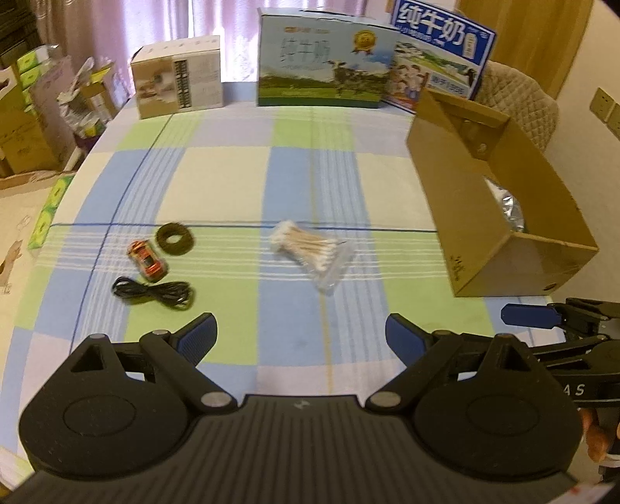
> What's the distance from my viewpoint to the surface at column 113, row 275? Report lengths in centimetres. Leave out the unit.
30.0
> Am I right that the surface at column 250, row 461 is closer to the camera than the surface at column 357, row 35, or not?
Yes.
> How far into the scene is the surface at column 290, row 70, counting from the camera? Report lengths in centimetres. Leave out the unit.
48.5
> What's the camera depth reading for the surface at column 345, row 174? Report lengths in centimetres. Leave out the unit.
44.0
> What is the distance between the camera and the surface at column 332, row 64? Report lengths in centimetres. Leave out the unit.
48.6
